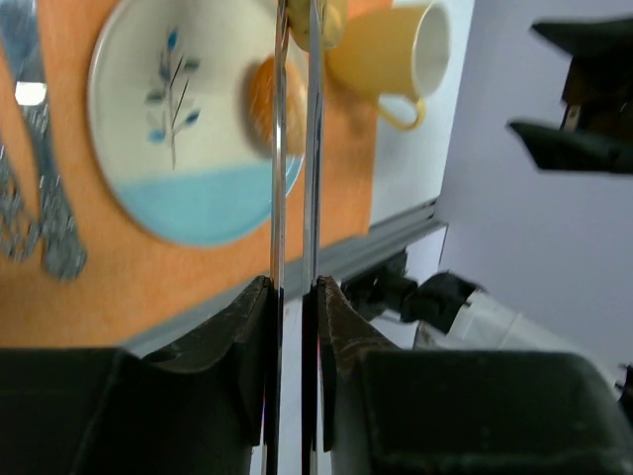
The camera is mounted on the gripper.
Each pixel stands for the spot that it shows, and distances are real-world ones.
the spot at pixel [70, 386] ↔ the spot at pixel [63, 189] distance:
25 cm.
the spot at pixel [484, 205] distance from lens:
78 cm.
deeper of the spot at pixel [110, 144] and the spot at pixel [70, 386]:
The spot at pixel [110, 144].
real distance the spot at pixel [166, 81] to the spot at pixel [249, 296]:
21 cm.
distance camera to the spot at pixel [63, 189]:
24 cm.
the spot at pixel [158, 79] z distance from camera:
26 cm.
